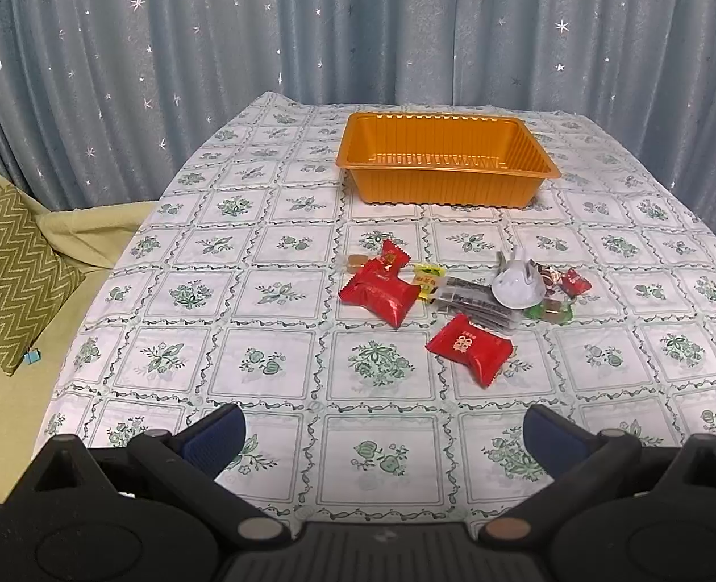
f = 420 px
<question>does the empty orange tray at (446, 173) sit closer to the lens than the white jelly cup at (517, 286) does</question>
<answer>no</answer>
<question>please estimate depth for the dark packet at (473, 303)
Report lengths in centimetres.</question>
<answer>The camera is separated from the dark packet at (473, 303) by 37.0 centimetres.</answer>
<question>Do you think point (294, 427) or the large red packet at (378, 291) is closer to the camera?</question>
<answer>Comparing point (294, 427) with the large red packet at (378, 291), the nearer to the camera is point (294, 427).</answer>
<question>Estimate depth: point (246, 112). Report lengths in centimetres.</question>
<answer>The distance from the camera to point (246, 112) is 81.9 centimetres.</answer>
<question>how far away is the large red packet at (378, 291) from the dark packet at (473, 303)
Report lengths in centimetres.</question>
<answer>A straight line from the dark packet at (473, 303) to the large red packet at (378, 291) would be 8.6 centimetres long.</answer>
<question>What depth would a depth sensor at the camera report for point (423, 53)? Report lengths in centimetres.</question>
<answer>Along the camera's viewing axis, point (423, 53) is 81.0 centimetres out.</answer>
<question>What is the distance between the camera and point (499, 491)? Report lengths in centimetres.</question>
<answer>From the look of it, point (499, 491) is 25.8 centimetres from the camera.</answer>
